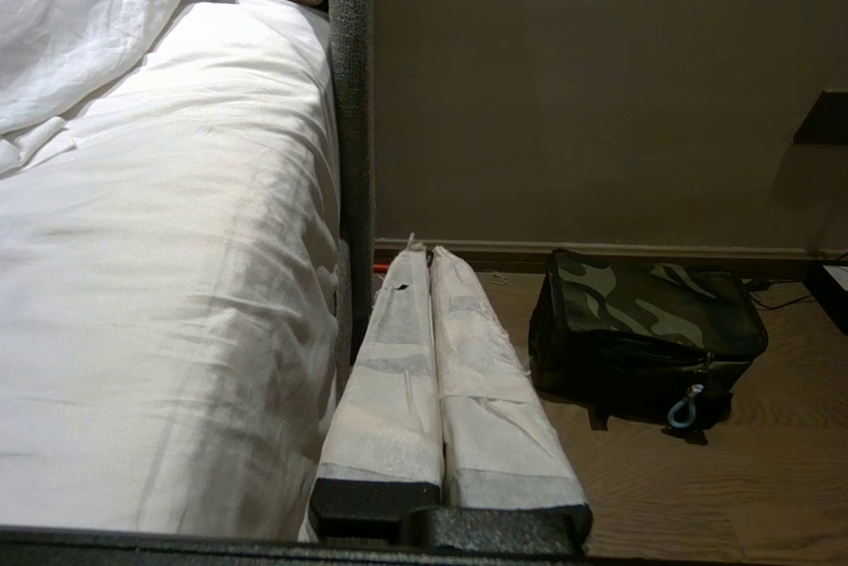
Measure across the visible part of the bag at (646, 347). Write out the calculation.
Physical size ≈ 26.3 cm
Edges: (639, 419), (656, 264)
Size in pixels = √((656 - 639)² + (419 - 264)²) = 156 px
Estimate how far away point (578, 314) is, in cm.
78.0
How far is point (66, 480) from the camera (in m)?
0.187
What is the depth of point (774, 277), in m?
1.076
